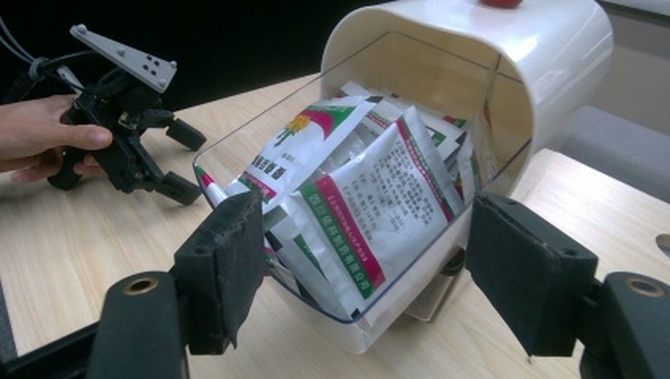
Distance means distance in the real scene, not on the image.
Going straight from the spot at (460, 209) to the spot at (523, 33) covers 9 centimeters.
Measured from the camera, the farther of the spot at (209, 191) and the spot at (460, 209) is the spot at (460, 209).
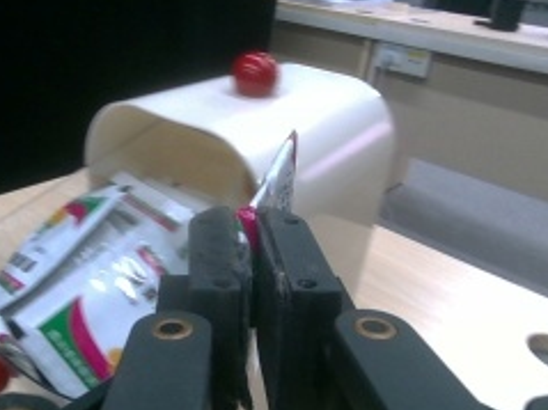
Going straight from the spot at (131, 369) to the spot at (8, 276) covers 20 centimeters.
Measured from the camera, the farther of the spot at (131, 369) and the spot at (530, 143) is the spot at (530, 143).
